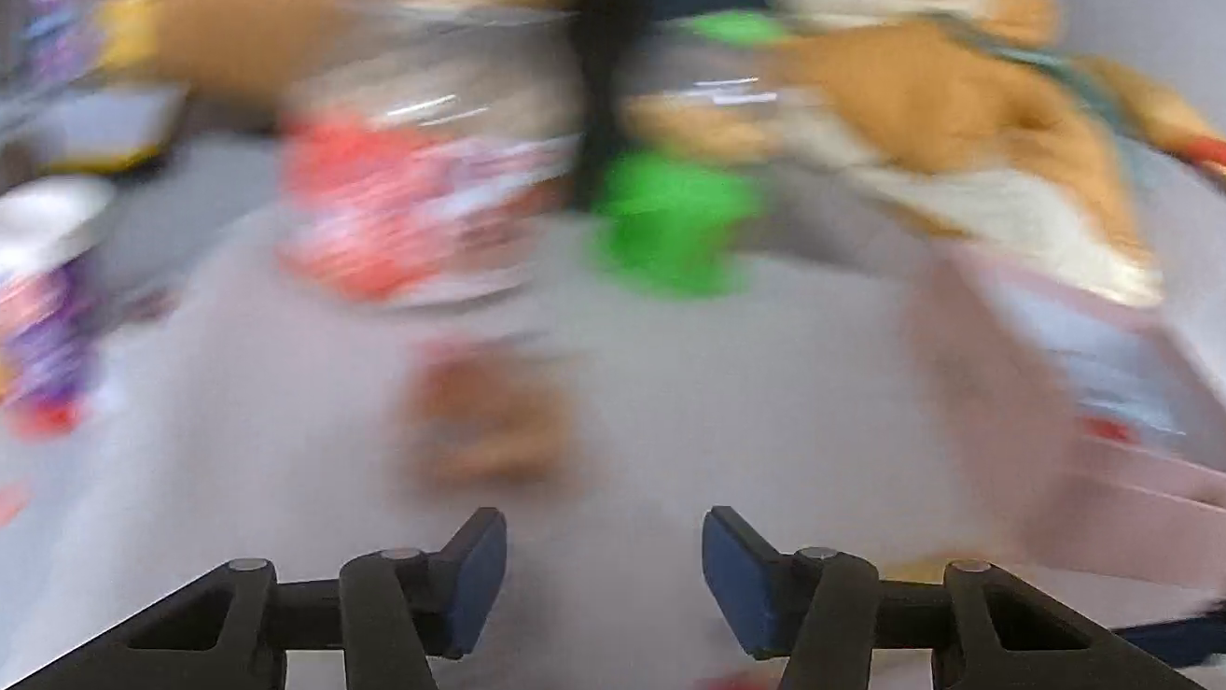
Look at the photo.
Set the gripper width for the cake at (493, 419): how wide is it (metres)? Reply in plain English.
Answer: The cake at (493, 419) measures 0.057m across.
I want to know how far the cake at (493, 419) is from the camera. [metres] Reply in plain English.
Answer: The camera is separated from the cake at (493, 419) by 0.220m.
